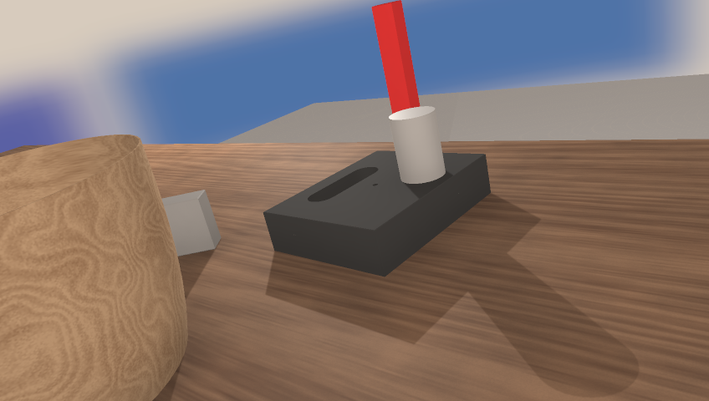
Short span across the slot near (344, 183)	2.4 centimeters
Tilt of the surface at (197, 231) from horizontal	90°
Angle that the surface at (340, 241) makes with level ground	90°
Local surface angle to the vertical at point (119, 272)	3°
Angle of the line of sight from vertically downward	70°
